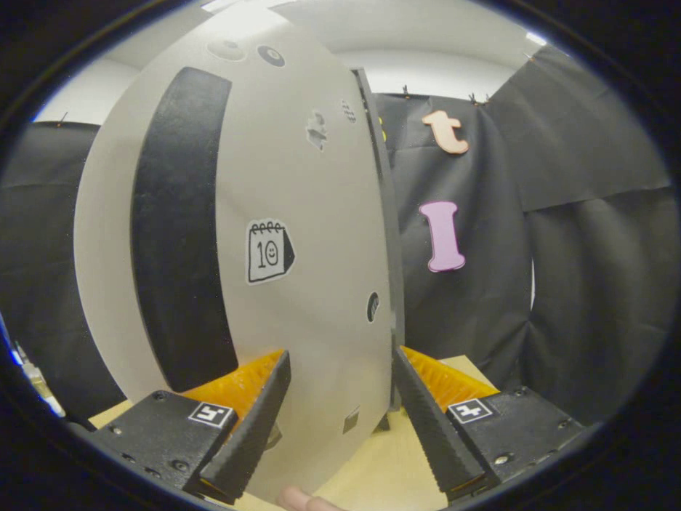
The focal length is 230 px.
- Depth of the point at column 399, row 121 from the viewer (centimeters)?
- It's about 81.8 centimeters away.
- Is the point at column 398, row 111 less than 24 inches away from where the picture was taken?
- no
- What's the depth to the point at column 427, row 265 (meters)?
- About 0.818 meters.
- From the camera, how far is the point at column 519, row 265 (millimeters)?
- That's 721 millimeters.
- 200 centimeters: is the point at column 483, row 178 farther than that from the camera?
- no
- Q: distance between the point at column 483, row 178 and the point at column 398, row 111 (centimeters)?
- ~48.9 centimeters
